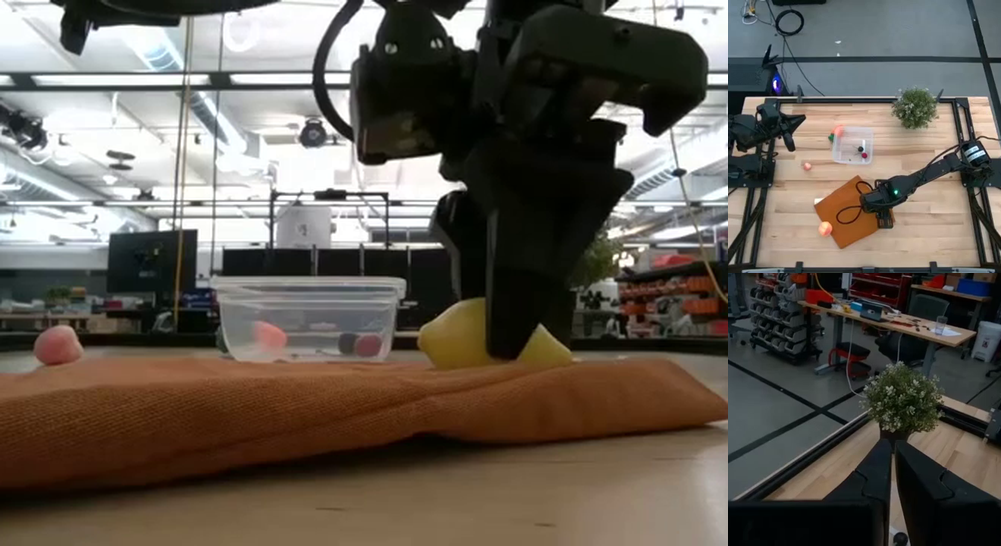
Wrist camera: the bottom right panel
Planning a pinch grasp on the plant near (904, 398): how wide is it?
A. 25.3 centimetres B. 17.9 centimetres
B.
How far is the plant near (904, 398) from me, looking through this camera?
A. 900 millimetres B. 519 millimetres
B.
